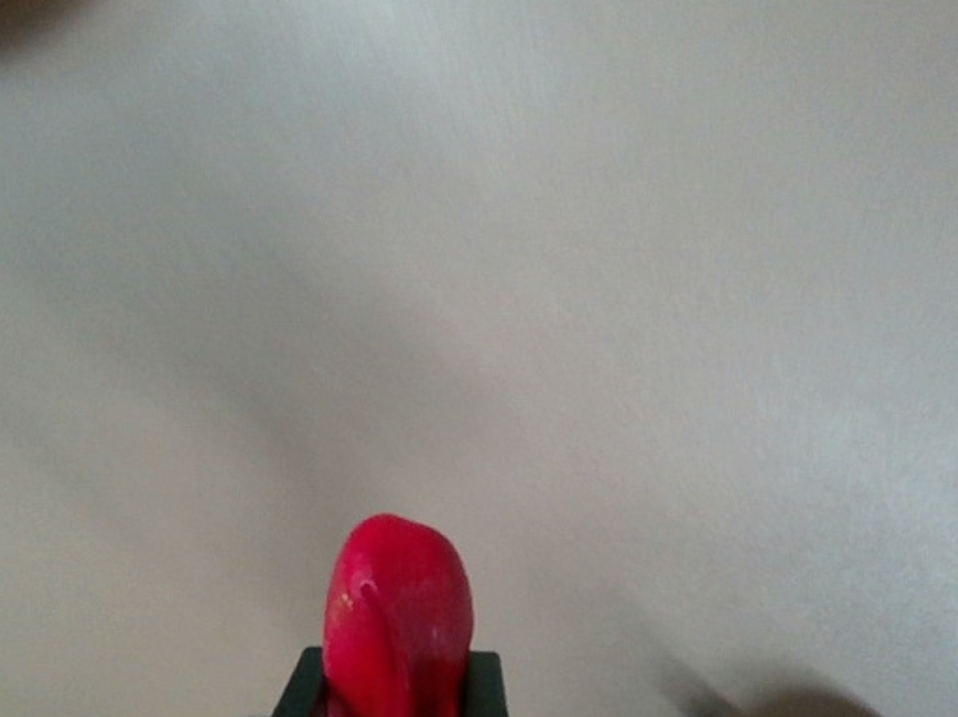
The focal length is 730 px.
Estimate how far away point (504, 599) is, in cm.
29.8
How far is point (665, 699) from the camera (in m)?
0.291
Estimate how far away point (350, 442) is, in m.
0.299
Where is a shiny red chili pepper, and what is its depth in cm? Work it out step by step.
Position in the image: (399, 605)
Endpoints: (328, 699), (461, 706)
Apparent size = sqrt((461 - 328)^2 + (706 - 699)^2) = 133 px
Real size: about 2.6 cm
Depth = focal length * real size / apparent size = 730 * 2.6 / 133 = 14.3 cm
